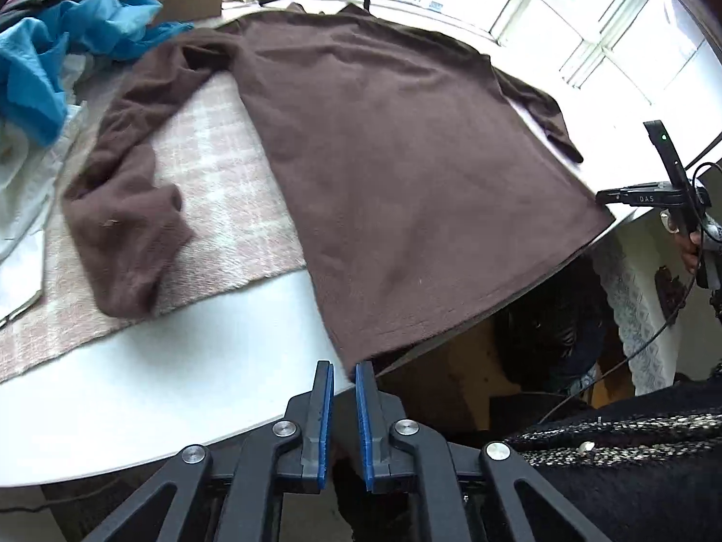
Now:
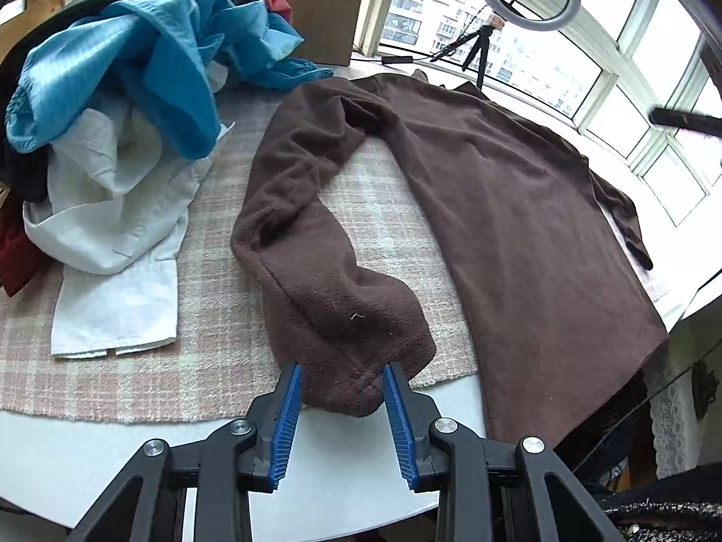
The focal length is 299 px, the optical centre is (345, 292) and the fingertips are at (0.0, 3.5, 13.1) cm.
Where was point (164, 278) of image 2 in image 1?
[35, 247]
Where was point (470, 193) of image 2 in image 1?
[317, 96]
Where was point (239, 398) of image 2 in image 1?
[82, 327]
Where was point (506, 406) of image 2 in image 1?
[348, 299]
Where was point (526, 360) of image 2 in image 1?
[376, 247]
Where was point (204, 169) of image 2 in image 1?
[64, 148]
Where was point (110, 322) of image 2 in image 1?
[4, 296]
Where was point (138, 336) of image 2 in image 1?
[18, 299]
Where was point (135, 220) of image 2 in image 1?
[16, 209]
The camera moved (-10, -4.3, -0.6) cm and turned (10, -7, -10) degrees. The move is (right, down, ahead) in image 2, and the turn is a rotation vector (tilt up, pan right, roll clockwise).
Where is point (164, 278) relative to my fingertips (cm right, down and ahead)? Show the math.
Same point in image 1: (35, 247)
Lens distortion: too large to triangulate
Depth: about 18.8 cm
Right of the camera: about -13.0 cm
Down from the camera: about -1.0 cm
Offset = (right, down, depth) - fingertips = (-13.0, -1.0, 18.8) - (0.0, 3.5, 13.1) = (-13.0, -4.5, 5.7) cm
Between the fingers? no
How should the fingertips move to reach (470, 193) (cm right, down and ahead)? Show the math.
Same point in image 1: (317, 96)
Lens distortion: too large to triangulate
Depth: about 28.3 cm
Right of the camera: about 13.2 cm
Down from the camera: about -10.4 cm
Offset = (right, down, depth) - fingertips = (13.2, -10.4, 28.3) - (0.0, 3.5, 13.1) = (13.2, -13.9, 15.2) cm
Between the fingers? no
